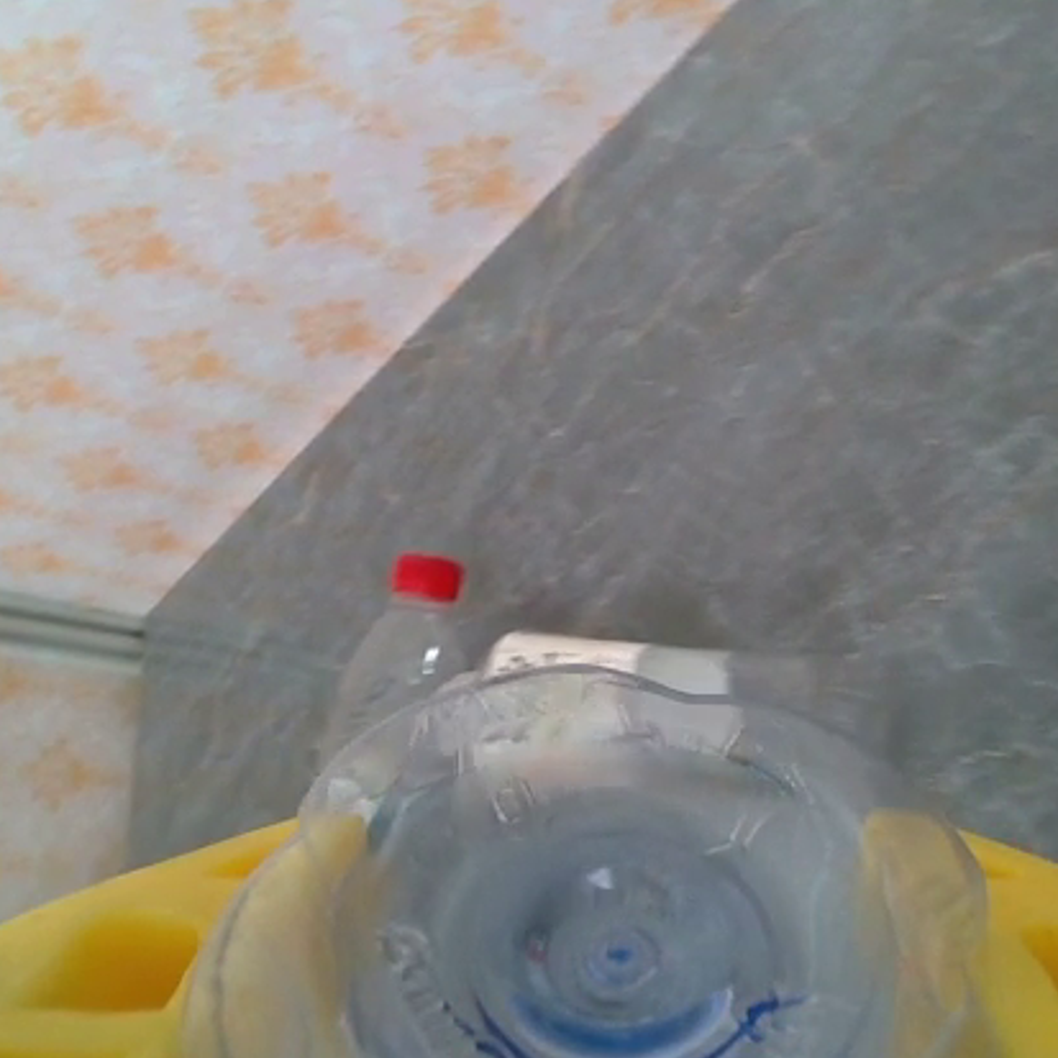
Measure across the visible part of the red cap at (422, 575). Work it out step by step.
Real span ≈ 3.2 cm
Edge pixels: (393, 570), (463, 584)
Apparent span = sqrt((463 - 393)^2 + (584 - 570)^2) = 71 px
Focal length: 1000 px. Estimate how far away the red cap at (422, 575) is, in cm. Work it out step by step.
Distance from the camera = focal length * real span / apparent span = 1000 * 3.2 / 71 = 45.1 cm
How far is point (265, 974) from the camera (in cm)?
6.6
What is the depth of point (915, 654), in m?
0.307
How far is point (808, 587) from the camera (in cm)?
34.3
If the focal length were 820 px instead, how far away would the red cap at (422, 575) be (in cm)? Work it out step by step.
Distance from the camera = focal length * real span / apparent span = 820 * 3.2 / 71 = 37.0 cm
